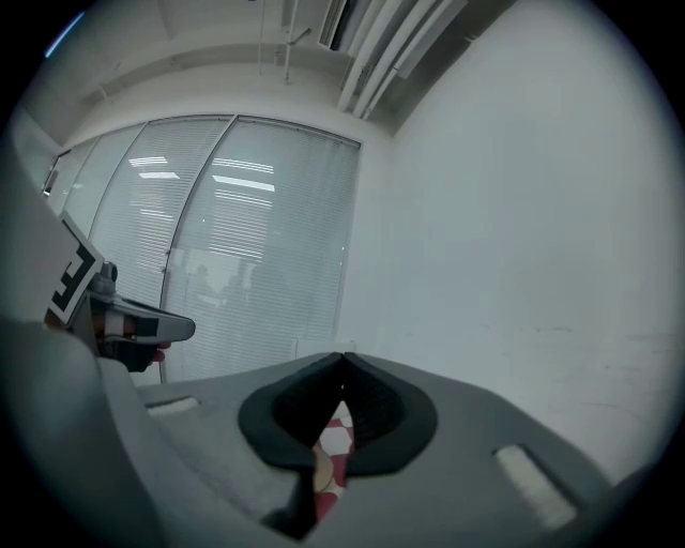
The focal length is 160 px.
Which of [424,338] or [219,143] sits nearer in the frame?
[424,338]

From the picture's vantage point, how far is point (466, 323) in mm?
447

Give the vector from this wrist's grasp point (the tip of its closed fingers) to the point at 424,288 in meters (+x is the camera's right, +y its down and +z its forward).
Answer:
(0.360, 0.011, 0.557)

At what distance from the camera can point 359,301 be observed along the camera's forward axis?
3.189 feet

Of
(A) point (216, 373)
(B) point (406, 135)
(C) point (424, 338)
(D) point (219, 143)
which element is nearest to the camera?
(C) point (424, 338)

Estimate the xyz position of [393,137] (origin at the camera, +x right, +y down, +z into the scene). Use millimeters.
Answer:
(471, -1299, 1231)

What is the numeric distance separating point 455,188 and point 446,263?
0.333 m

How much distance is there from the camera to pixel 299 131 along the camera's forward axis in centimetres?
100.6

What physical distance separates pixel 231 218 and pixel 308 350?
2.906 feet

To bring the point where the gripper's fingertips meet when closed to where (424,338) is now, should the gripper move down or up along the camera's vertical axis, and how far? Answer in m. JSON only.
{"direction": "down", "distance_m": 0.214}

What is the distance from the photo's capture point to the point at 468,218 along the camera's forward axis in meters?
0.499

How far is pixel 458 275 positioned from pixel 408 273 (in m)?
0.288

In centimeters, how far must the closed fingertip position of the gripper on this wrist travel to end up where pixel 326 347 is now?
83.7

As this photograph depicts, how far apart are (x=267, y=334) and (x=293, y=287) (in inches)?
12.15

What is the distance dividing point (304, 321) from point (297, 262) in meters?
0.344

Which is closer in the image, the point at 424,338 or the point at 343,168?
the point at 424,338

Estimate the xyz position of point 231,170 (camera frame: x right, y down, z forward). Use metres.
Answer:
(-0.746, -0.688, 0.840)

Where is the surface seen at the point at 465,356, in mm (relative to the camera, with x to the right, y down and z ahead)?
(392, 269, 416)

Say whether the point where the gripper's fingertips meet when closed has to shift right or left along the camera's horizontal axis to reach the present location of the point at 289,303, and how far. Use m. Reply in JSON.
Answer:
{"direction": "left", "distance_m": 0.301}

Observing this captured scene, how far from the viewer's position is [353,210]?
1.038m

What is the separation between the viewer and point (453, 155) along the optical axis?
57.5cm

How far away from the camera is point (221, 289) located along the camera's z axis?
775mm

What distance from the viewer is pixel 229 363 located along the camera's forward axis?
2.425 feet

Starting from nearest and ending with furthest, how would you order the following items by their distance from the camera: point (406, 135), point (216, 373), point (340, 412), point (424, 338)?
point (340, 412), point (424, 338), point (216, 373), point (406, 135)

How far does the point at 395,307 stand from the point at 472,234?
0.505 meters

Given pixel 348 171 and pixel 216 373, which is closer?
pixel 216 373

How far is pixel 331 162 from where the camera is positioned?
1054 mm
